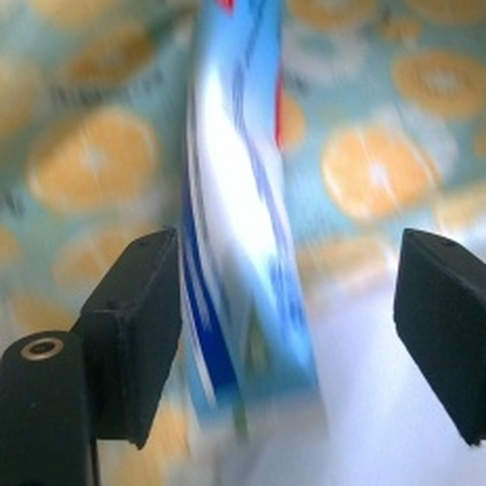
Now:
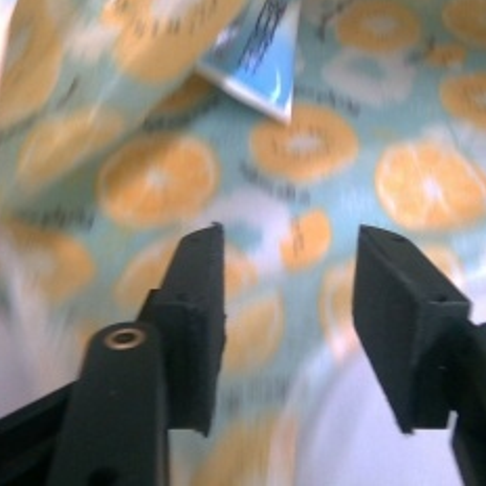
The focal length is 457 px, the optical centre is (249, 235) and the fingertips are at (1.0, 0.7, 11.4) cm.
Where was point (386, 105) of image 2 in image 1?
[337, 84]
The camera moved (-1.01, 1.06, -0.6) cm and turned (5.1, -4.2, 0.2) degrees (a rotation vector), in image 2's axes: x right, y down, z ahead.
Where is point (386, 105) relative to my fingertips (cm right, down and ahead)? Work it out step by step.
Match in image 1: (337, 84)
Lens distortion: small
Corrected for the turn = (337, 84) rotated by (-5.1, 4.2, -0.2) degrees = (369, 125)
Parallax in y = 125 - 105 = 20 px
Pixels from centre = 125 - 235 = -110 px
Depth = (focal length * move down - pixels from centre * move ahead) / parallax = (457 * 1.06 - (-110) * (-0.6)) / 20 = (484.42 - 66) / 20 = 418.42 / 20 = 20.9 cm
Right of the camera = (x - centre x) * depth / focal length = (386 - 249) * 20.9 / 457 = 6.3 cm
Down from the camera = (y - centre y) * depth / focal length = (105 - 235) * 20.9 / 457 = -5.9 cm
Offset = (right, down, depth) - fingertips = (6.3, -5.9, 20.9) - (1.0, 0.7, 11.4) = (5.3, -6.6, 9.5) cm
Between the fingers? no
